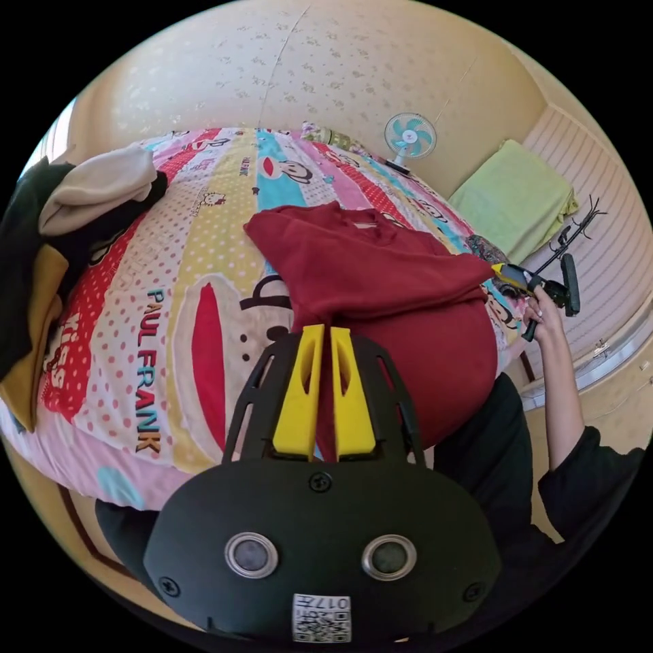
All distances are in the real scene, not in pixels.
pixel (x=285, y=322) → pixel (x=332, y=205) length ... 33.6 cm
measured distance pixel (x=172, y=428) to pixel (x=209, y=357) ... 8.4 cm
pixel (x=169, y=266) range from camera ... 21.9 cm
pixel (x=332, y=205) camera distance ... 39.6 cm
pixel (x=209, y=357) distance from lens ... 18.1 cm
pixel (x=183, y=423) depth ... 14.3 cm
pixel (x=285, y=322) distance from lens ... 23.7 cm
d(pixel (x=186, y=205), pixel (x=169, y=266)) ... 20.1 cm
